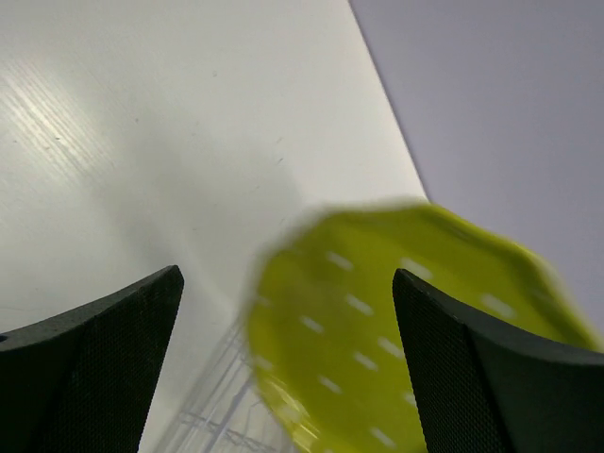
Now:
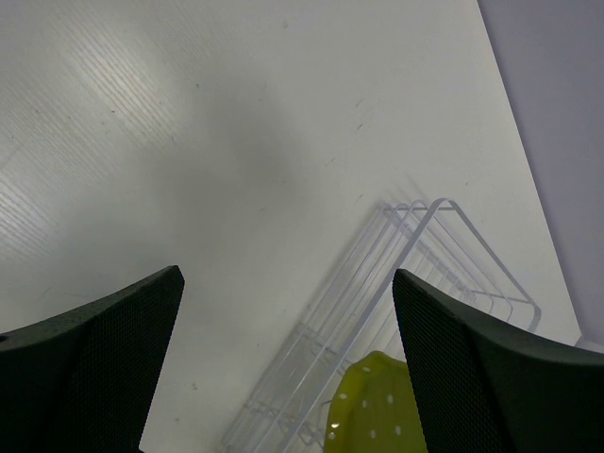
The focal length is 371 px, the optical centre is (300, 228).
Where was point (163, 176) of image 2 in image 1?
[102, 195]
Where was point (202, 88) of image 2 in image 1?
[140, 122]
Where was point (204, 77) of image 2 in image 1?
[142, 113]
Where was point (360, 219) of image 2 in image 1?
[281, 240]
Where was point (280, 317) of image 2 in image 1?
[209, 328]
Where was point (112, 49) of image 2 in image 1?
[60, 85]
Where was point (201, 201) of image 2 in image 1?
[137, 219]
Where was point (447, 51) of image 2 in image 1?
[351, 103]
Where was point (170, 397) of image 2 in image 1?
hidden
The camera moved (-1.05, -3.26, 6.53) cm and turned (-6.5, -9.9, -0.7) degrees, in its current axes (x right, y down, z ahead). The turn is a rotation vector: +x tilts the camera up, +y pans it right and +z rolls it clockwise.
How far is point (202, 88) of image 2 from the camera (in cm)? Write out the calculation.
In image 1: (140, 122)
Lens distortion: small
Without the rotation = (140, 122) rotated by (6.5, 9.9, 0.7) degrees = (208, 81)
Parallax in y = 81 − 88 = -7 px, too small to triangulate
Depth by eye ≈ 35.3 cm
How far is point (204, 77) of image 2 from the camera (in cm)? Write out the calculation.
In image 1: (142, 113)
Lens distortion: small
Without the rotation = (142, 113) rotated by (6.5, 9.9, 0.7) degrees = (210, 71)
Parallax in x = 210 − 204 = 6 px, too small to triangulate
Depth by eye ≈ 35.3 cm
